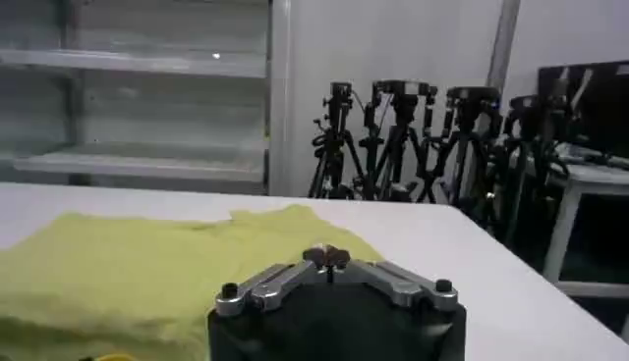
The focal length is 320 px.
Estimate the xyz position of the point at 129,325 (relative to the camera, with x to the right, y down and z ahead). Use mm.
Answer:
(-179, 134, 303)

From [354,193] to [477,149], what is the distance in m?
0.55

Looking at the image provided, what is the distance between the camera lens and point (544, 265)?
1.38 m

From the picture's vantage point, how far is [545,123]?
126.5 centimetres

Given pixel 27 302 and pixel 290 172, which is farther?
pixel 290 172

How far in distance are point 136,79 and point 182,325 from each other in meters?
1.41

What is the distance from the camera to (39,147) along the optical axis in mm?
1300

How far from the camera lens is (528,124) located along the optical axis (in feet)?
4.34

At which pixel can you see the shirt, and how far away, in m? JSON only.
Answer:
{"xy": [148, 275], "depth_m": 0.387}

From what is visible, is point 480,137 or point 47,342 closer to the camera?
point 47,342

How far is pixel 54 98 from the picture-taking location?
1.36 m

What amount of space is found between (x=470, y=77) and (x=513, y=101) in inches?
12.63

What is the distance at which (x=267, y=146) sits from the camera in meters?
1.00

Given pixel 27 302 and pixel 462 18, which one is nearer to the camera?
pixel 27 302

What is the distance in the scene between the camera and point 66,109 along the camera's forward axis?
139.8 centimetres

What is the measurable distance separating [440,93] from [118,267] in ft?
5.53

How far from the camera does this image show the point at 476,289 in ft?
1.41

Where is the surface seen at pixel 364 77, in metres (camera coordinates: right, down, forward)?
(0.242, -0.554, 1.638)
